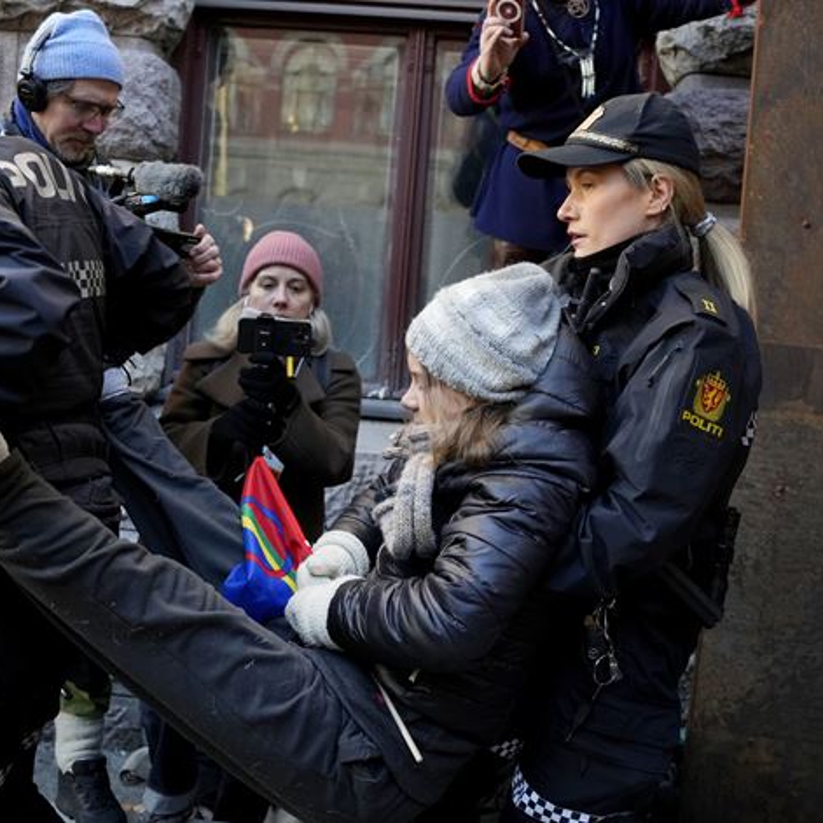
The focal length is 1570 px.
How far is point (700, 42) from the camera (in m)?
4.998
